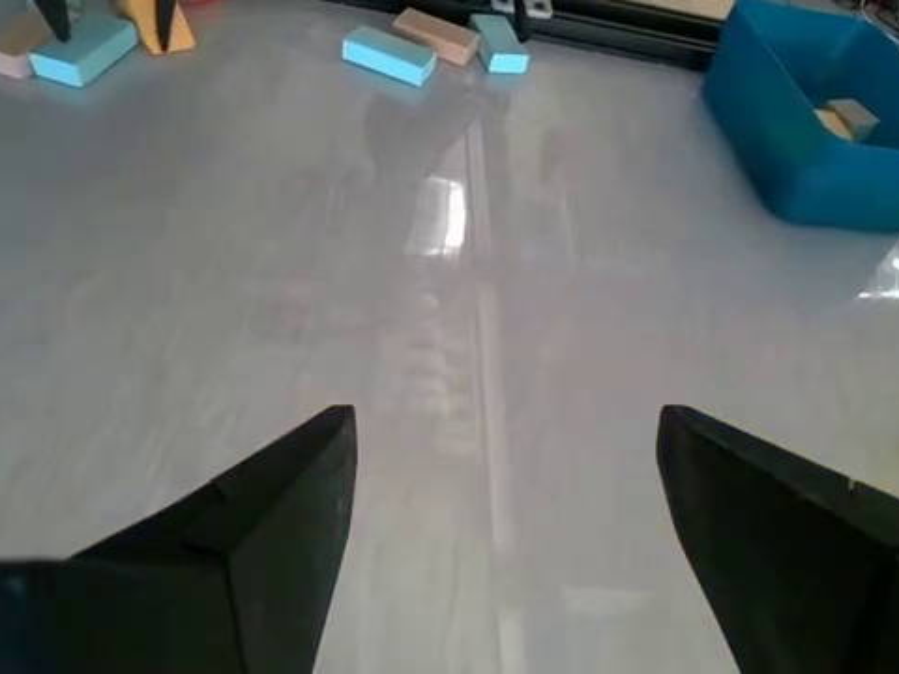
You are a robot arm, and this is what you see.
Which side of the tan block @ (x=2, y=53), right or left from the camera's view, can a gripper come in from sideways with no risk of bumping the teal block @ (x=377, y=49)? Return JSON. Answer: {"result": "left"}
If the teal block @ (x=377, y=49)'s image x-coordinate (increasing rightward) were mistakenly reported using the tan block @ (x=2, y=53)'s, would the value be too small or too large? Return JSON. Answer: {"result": "too small"}
